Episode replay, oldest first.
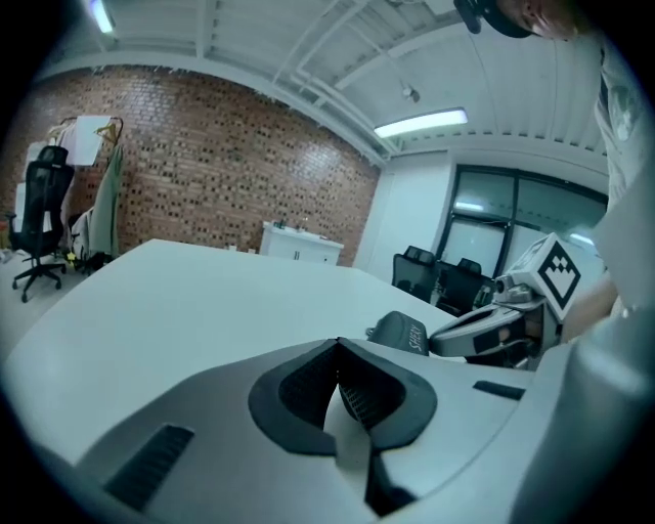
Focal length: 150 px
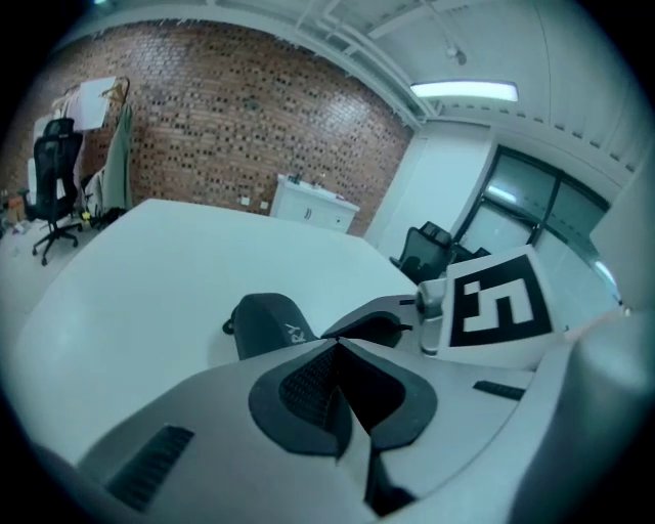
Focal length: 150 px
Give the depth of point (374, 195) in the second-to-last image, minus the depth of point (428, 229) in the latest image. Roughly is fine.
1.5 metres
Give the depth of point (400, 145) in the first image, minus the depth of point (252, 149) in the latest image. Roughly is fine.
0.8 metres
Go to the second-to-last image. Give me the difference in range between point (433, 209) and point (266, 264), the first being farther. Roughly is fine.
1.5 metres
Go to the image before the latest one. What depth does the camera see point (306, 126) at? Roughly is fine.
1.7 metres
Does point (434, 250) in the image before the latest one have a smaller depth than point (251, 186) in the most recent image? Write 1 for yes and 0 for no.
0
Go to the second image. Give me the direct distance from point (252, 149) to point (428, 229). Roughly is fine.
2.1 metres
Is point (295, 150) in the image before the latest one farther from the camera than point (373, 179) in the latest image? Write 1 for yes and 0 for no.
0
